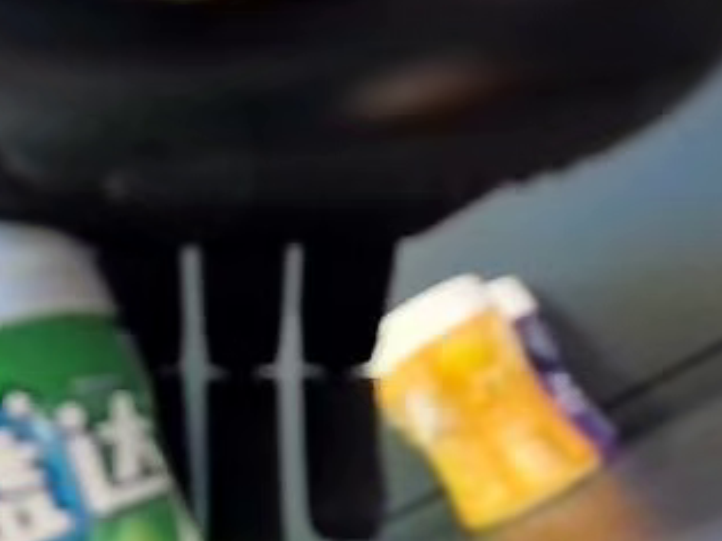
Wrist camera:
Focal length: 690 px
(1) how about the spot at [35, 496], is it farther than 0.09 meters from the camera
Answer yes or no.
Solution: no
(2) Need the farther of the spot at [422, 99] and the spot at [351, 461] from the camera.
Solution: The spot at [351, 461], by depth.
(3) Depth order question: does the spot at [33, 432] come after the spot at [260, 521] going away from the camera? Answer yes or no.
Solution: no
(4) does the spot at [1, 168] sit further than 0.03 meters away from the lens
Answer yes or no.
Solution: yes
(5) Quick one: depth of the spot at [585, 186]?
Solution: Approximately 0.337 meters.
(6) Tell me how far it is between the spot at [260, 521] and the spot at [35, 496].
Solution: roughly 0.047 meters
